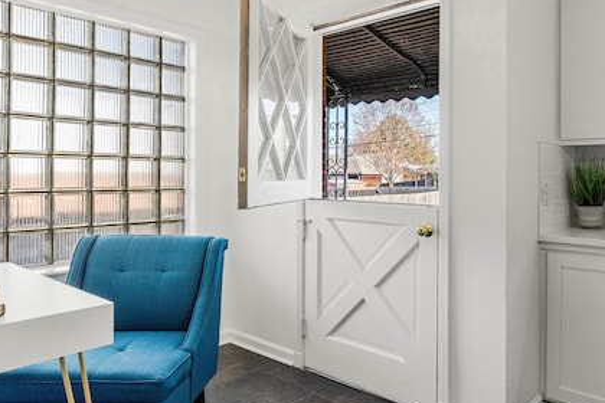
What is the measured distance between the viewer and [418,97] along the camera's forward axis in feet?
9.09

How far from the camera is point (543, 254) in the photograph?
7.78ft

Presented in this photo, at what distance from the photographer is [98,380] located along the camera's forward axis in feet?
6.43

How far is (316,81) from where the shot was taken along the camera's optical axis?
3071 mm

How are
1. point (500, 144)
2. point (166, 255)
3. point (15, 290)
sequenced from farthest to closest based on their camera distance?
point (166, 255), point (500, 144), point (15, 290)

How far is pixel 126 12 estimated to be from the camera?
3.06 meters

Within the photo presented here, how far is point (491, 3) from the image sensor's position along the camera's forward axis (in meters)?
2.11

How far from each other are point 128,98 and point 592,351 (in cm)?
305

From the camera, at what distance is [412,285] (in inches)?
99.9

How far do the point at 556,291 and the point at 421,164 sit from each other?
988mm

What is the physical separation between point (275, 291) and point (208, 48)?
5.82ft

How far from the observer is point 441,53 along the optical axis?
232 centimetres

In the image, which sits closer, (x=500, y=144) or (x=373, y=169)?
(x=500, y=144)

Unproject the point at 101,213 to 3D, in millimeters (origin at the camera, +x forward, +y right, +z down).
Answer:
(3130, -1215, 67)

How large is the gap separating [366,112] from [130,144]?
1.53 metres

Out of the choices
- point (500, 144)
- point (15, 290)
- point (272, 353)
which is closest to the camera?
point (15, 290)

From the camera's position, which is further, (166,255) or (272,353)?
(272,353)

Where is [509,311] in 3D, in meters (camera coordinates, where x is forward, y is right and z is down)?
(2.16, 0.97, 0.52)

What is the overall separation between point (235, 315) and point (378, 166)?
1603 mm

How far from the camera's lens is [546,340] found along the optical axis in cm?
239

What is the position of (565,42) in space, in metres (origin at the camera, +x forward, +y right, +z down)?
(2.46, 1.46, -0.89)

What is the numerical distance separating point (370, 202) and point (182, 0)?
1.89m

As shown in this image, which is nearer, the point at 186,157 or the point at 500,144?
the point at 500,144
